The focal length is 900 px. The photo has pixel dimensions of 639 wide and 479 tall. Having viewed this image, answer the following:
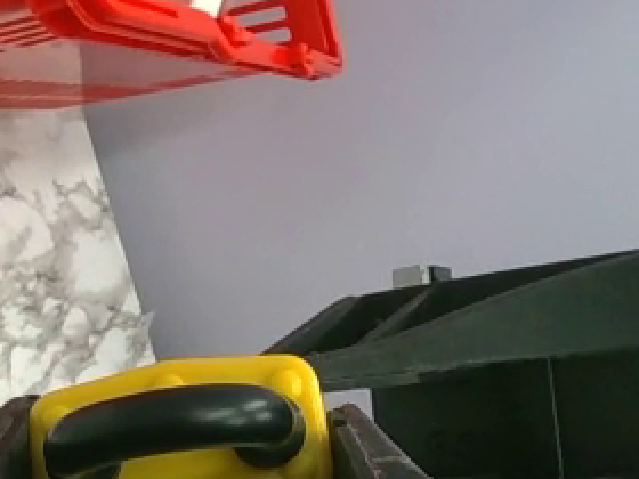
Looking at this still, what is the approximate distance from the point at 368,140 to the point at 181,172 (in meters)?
0.174

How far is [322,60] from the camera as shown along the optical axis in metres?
0.600

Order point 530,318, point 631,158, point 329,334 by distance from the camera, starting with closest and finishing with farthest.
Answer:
point 530,318
point 329,334
point 631,158

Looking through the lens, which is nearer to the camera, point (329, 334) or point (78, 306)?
point (329, 334)

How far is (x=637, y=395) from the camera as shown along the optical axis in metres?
0.199

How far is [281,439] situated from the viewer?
120 millimetres

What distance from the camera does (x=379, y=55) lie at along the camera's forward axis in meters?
0.772

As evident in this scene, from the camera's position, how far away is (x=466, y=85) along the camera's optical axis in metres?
0.764

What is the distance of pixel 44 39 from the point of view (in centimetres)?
34.2

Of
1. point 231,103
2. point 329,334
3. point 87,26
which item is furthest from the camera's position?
point 231,103

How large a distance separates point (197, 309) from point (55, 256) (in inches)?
7.49

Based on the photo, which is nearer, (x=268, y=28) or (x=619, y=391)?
(x=619, y=391)

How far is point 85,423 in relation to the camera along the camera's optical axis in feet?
0.380

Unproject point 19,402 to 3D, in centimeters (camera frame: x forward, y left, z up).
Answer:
(13.6, 4.8, -2.6)

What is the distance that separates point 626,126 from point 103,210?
44.2 centimetres

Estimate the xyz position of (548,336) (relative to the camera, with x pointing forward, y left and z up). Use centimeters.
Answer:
(18.6, -4.6, -2.0)

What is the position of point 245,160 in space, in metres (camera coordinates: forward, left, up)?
(0.812, 0.068, 0.070)

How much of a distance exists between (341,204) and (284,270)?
3.20 inches

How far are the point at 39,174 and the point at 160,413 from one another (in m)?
0.616

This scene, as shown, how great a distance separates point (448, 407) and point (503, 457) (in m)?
0.017

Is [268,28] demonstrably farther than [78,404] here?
Yes

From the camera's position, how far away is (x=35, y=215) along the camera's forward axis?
2.199ft

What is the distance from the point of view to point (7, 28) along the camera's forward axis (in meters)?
0.310
